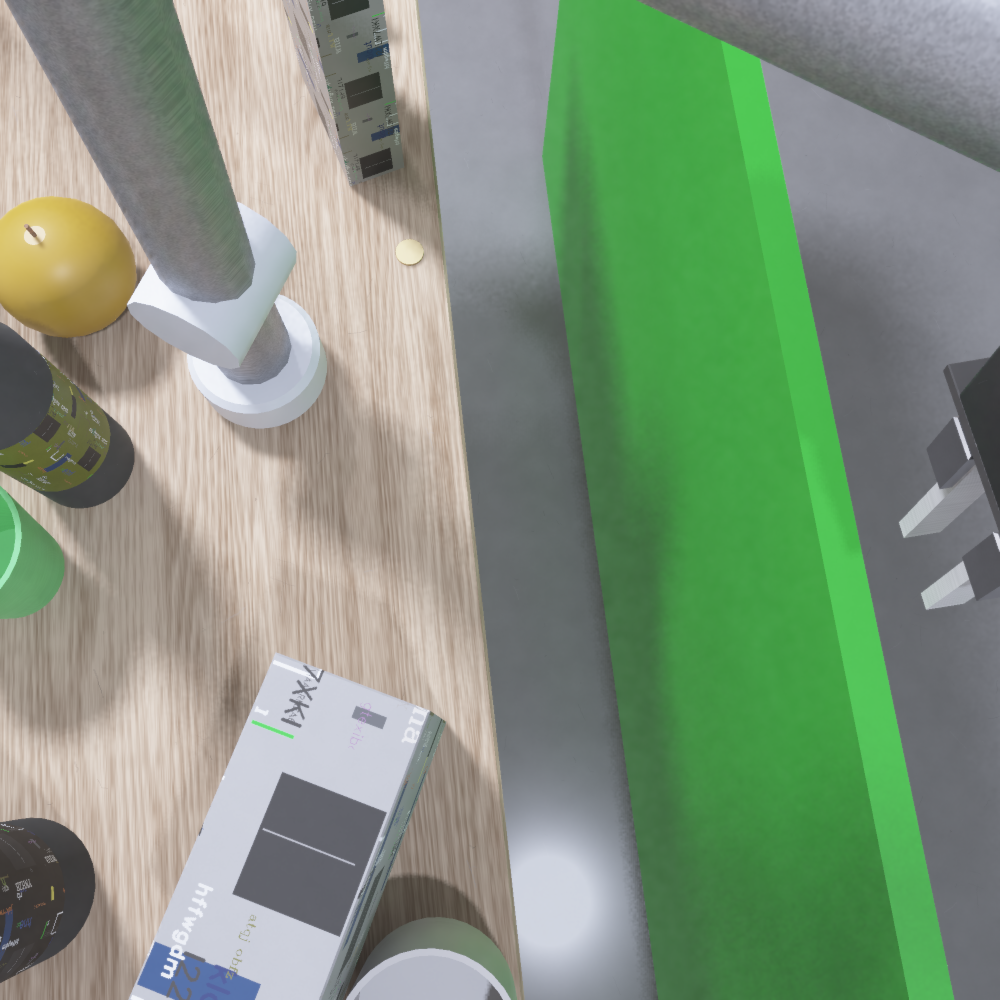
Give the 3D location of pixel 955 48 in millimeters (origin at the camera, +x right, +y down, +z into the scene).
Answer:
(80, -79, 168)

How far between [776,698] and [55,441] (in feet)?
1.390

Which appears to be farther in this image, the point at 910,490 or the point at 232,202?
the point at 910,490

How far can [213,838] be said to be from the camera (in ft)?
1.132

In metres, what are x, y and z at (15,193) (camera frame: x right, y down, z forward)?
(-0.316, -0.200, 0.624)

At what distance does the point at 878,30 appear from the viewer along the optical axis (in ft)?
0.555

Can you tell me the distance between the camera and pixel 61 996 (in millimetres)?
508

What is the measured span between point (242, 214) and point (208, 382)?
127 mm

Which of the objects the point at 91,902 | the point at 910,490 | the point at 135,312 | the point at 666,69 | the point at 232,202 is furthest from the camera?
the point at 910,490

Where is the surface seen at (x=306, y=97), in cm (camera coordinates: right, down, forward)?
(-13.1, -27.2, 64.6)

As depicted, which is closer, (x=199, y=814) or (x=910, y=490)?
(x=199, y=814)

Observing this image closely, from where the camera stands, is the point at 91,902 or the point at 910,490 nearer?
the point at 91,902

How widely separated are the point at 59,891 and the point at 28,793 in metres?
0.077

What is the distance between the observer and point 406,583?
1.858ft

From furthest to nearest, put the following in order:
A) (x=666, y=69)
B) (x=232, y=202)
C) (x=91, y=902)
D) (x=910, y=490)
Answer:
1. (x=910, y=490)
2. (x=666, y=69)
3. (x=91, y=902)
4. (x=232, y=202)

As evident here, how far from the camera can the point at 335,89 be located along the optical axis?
0.538 m

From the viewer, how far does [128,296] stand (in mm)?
576

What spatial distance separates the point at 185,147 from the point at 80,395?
0.702 feet

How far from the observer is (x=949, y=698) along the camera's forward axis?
1.201 meters

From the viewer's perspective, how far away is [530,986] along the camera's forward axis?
110.9 cm

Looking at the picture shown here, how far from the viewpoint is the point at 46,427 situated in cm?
47.2

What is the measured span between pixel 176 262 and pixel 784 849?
0.473m

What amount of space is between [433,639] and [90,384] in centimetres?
26.6
